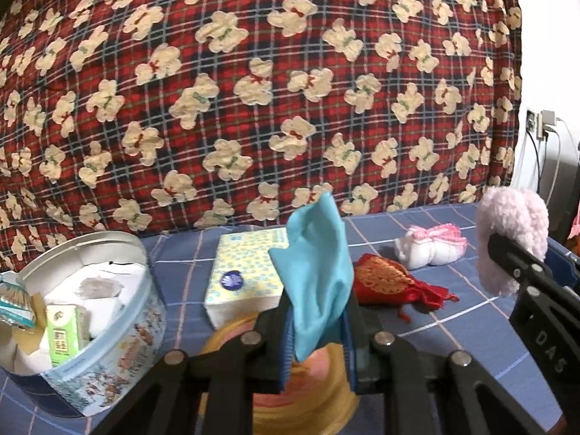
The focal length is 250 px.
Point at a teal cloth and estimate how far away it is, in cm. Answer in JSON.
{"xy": [314, 269], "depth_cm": 10.7}
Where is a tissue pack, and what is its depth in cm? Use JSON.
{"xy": [245, 284], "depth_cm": 21.9}
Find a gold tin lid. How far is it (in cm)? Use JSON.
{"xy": [316, 403], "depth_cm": 11.9}
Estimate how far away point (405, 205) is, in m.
0.533
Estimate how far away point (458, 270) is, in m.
0.324
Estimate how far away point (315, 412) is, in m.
0.115
